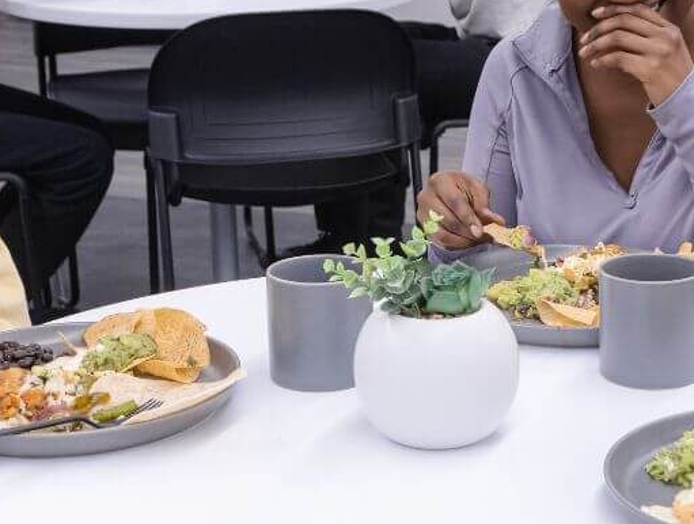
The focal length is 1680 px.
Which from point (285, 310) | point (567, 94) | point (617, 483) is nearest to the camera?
point (617, 483)

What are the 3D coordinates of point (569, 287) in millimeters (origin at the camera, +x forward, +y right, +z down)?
(1548, 201, 23)

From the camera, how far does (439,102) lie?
11.9ft

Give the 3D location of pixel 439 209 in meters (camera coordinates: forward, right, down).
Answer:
(1.80, 0.10, -0.06)

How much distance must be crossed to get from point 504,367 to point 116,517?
32 centimetres

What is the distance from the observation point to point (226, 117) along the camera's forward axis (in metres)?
3.08

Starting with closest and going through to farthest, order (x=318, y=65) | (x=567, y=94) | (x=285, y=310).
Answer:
(x=285, y=310) → (x=567, y=94) → (x=318, y=65)

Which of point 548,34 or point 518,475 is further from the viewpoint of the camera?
point 548,34

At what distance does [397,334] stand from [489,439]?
0.12 m

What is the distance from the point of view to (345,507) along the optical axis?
3.99ft

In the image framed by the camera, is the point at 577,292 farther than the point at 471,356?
Yes

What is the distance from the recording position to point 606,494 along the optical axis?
3.99 feet

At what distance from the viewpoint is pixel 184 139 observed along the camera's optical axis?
10.1 feet

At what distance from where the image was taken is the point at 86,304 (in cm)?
400

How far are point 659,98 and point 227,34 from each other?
4.64ft

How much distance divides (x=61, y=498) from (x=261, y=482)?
0.49 ft

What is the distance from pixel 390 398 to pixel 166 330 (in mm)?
256

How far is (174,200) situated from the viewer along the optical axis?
3202 millimetres

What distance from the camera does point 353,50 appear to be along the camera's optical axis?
308cm

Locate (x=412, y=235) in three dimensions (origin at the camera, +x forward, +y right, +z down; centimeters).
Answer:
(132, 5, -2)

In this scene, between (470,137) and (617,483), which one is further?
(470,137)

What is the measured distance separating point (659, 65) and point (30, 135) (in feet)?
6.19

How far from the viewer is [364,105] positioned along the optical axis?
10.3 feet
